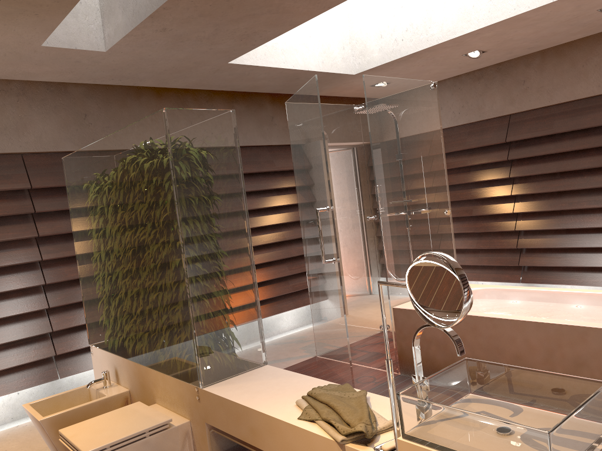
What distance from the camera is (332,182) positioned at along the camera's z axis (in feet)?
15.5

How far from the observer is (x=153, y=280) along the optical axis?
2.47 m

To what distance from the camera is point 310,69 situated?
4.65 m

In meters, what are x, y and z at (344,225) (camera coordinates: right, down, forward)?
(0.40, 0.00, 4.80)

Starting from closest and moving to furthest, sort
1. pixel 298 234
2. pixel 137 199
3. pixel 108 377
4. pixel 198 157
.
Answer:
pixel 198 157 → pixel 137 199 → pixel 108 377 → pixel 298 234

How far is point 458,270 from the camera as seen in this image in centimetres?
117

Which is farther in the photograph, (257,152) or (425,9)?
(257,152)

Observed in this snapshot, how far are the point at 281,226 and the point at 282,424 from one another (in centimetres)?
396

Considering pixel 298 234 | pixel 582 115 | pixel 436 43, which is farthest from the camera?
pixel 298 234

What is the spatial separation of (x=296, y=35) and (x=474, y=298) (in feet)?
8.81

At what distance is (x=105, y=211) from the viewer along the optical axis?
282 centimetres

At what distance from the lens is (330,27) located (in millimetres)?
4836

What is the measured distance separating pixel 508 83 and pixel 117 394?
189 inches

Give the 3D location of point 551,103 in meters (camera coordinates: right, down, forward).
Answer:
(2.49, -1.21, 5.19)

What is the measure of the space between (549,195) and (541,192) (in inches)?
3.6

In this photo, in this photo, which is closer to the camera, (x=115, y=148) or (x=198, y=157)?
(x=198, y=157)

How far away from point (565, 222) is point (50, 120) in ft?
15.8

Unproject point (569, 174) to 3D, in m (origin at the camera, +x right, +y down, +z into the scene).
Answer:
(2.65, -0.50, 5.14)

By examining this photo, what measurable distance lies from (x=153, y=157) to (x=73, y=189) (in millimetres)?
1144

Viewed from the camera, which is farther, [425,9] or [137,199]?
[425,9]

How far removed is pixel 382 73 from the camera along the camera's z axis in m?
5.10

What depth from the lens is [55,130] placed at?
4244 mm

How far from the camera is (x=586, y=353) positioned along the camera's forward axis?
2.81 m
